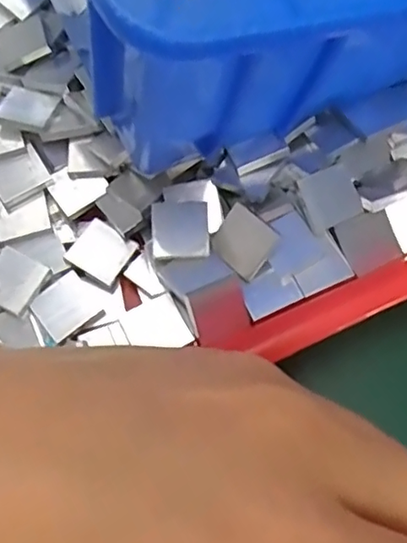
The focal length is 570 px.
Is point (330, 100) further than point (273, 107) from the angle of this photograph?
Yes

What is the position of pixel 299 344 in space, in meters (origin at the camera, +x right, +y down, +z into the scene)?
(0.031, 0.024, 0.189)

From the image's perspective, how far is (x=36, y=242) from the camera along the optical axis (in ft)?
0.740

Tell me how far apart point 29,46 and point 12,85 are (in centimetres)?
1.8

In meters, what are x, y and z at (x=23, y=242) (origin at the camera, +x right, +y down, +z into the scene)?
(-0.069, -0.011, 0.225)

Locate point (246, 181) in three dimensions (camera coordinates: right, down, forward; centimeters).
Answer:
(1.6, -3.4, 21.1)

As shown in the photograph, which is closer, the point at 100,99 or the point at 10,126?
the point at 100,99

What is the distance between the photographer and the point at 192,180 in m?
0.218

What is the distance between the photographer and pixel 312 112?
0.209 meters

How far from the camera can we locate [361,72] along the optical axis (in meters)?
0.191

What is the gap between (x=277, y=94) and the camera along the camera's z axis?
17.1cm

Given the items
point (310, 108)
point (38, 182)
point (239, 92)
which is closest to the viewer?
point (239, 92)

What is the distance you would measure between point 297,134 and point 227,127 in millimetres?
48

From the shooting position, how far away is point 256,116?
179 millimetres

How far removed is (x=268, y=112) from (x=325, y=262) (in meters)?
0.061

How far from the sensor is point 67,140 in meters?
0.233

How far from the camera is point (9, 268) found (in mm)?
222

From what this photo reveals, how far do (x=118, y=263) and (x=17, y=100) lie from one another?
0.083 m

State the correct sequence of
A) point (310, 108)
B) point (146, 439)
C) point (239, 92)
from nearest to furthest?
point (146, 439) → point (239, 92) → point (310, 108)

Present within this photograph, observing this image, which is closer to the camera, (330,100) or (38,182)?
(330,100)

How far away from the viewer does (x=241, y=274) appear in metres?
0.207

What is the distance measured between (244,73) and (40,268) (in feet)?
0.372

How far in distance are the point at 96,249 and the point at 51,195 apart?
3.0 centimetres
